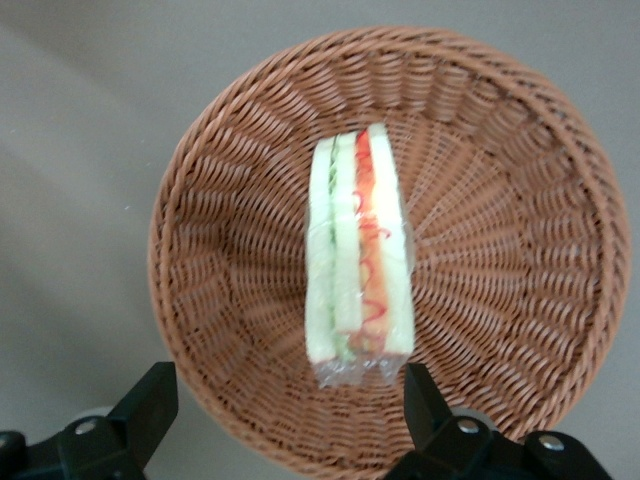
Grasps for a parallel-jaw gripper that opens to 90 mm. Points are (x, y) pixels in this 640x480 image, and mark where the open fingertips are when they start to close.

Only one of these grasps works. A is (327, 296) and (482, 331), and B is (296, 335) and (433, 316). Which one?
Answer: B

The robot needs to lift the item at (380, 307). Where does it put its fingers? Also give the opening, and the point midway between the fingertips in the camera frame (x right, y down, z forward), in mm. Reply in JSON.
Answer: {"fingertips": [[275, 295], [446, 273]], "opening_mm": 86, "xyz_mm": [18, 20, 194]}

